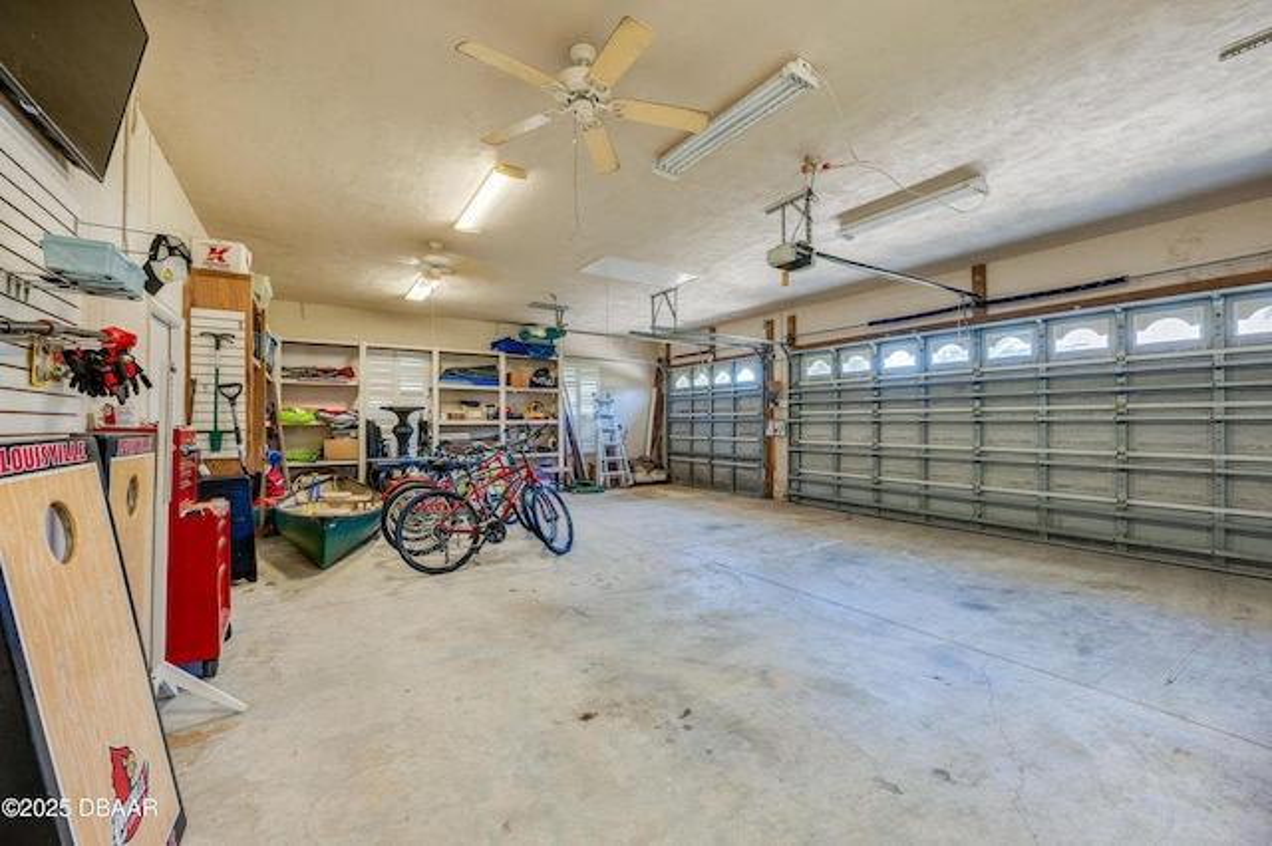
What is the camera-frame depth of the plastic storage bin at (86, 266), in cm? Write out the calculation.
Edges: (43, 259), (145, 276)
True span across the view ~ 33.8 cm
Span in pixels = sqrt((145 - 43)**2 + (276 - 259)**2) = 103 px
Focal length ~ 500 px
Depth = focal length * true span / span in pixels = 500 * 33.8 / 103 = 164.1 cm
